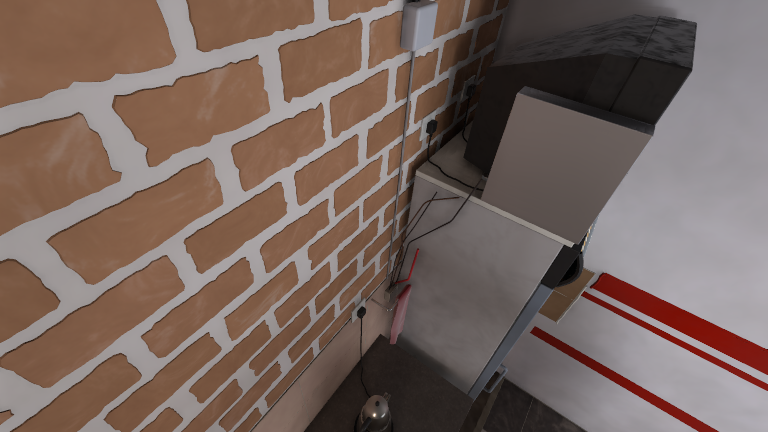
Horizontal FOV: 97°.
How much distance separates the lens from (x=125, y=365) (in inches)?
22.12

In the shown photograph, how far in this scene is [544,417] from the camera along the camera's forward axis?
241.1cm

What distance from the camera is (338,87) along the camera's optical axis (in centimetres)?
69.2

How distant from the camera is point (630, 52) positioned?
76.0 cm

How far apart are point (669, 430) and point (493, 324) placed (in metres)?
1.495

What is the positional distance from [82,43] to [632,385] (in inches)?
100.37

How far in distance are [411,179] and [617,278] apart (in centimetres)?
113.9

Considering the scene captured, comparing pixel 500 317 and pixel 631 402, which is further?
pixel 631 402

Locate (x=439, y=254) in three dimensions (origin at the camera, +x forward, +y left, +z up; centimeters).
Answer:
(134.1, -21.7, -15.0)

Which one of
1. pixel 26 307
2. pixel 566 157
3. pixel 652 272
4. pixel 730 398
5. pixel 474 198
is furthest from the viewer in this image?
pixel 730 398

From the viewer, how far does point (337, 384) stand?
162.7 centimetres

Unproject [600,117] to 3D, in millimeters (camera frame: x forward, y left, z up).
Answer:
(769, -486, 221)

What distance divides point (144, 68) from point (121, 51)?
0.027 meters

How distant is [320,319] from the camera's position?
1.130 m

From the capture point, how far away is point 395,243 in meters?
1.415

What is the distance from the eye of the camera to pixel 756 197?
1149 millimetres

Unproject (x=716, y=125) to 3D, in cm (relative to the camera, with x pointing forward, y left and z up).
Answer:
(110.9, -107.5, 29.3)

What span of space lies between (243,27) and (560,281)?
1075 millimetres

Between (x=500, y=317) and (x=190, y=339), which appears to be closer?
(x=190, y=339)

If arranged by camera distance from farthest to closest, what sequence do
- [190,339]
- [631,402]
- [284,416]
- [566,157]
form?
[631,402]
[284,416]
[566,157]
[190,339]

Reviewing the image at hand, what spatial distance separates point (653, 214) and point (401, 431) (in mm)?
1401

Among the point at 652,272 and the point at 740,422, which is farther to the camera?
the point at 740,422

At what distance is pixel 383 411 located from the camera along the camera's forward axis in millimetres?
1307
